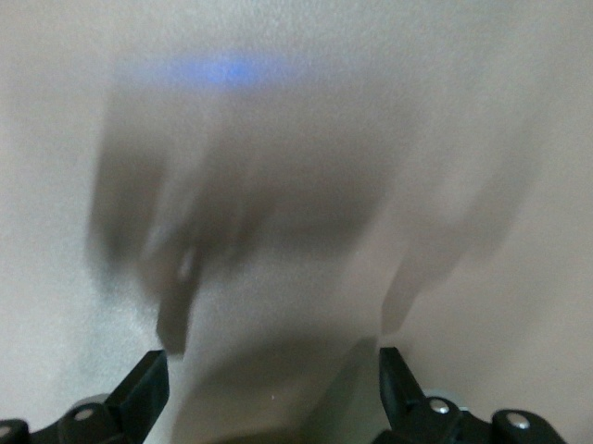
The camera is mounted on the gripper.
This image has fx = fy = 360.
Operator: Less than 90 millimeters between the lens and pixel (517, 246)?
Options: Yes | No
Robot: No
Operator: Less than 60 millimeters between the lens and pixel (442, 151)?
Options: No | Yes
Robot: No
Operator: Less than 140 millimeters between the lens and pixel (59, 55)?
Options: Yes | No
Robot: Yes
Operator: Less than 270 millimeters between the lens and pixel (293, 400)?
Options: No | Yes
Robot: Yes
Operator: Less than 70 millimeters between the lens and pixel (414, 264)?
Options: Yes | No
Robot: No
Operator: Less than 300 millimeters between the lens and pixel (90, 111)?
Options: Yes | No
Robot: Yes
